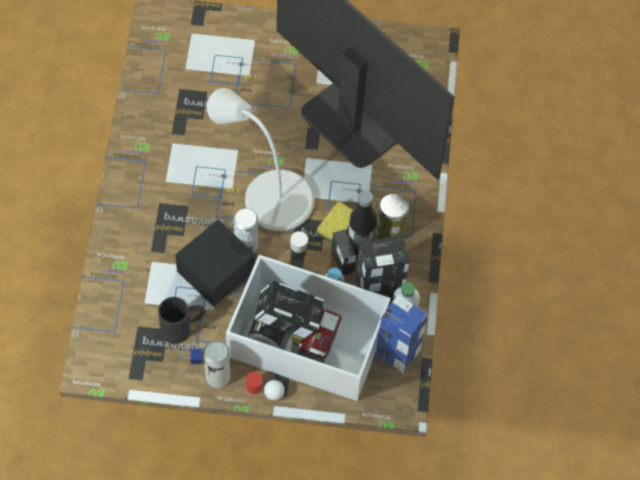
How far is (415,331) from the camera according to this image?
358.2 centimetres

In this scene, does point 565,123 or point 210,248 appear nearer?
point 210,248

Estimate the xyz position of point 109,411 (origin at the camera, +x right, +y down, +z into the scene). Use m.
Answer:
(-0.546, 0.445, 4.447)

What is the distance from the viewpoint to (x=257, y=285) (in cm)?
379.4

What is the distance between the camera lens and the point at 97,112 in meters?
4.881

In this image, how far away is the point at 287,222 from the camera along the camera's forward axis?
387.7 centimetres

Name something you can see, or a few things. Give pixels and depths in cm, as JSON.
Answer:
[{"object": "box", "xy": [215, 262], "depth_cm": 374.8}, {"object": "cap", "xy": [299, 242], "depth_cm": 384.1}]

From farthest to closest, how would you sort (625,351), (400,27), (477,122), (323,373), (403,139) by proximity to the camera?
1. (477,122)
2. (625,351)
3. (400,27)
4. (403,139)
5. (323,373)

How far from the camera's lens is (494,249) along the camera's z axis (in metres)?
4.710

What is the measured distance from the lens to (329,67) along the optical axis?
12.948ft

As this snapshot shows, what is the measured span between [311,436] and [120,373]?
86.1 centimetres

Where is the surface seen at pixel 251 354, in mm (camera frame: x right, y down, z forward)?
(-147, 245, 3677)

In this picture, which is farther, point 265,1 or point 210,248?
point 265,1

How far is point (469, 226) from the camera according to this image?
474.2cm

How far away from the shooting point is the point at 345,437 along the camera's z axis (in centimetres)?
443.3

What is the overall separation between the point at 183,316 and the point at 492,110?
151.6cm

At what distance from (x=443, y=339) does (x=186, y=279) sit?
3.297 feet

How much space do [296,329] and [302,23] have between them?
2.424 ft
